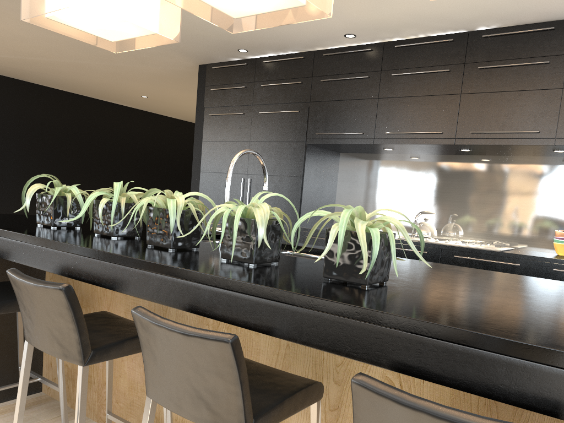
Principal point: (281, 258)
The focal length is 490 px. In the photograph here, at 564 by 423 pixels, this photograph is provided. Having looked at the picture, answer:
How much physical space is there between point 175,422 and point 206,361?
124 cm

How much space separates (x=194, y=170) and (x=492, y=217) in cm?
325

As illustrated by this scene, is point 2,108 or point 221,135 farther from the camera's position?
point 2,108

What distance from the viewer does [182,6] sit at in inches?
80.3

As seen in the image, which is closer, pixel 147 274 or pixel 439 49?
pixel 147 274

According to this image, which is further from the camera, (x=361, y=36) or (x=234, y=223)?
(x=361, y=36)

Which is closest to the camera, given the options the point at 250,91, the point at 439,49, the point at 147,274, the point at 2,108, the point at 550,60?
the point at 147,274

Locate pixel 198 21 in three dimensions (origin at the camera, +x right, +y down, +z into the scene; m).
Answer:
(-0.72, -2.03, 4.17)

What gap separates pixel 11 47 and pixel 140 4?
4.21 meters

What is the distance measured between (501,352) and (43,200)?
2.04 m

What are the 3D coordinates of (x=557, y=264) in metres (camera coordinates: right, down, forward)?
(2.01, 0.05, 3.55)

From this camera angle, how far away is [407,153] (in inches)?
189

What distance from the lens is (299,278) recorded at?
4.48ft

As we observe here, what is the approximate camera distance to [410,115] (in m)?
4.14

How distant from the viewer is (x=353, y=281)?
1323mm

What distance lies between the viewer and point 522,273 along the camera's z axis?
3684 millimetres

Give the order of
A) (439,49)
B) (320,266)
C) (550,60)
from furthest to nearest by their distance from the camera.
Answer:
1. (439,49)
2. (550,60)
3. (320,266)

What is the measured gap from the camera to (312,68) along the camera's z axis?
4670 millimetres

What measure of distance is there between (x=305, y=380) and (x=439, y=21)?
131 inches

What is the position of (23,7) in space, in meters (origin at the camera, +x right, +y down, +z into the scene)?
(-1.25, -1.21, 2.35)

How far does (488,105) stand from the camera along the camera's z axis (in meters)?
3.77

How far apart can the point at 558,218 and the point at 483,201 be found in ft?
2.07

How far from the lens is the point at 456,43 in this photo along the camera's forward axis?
3.89m
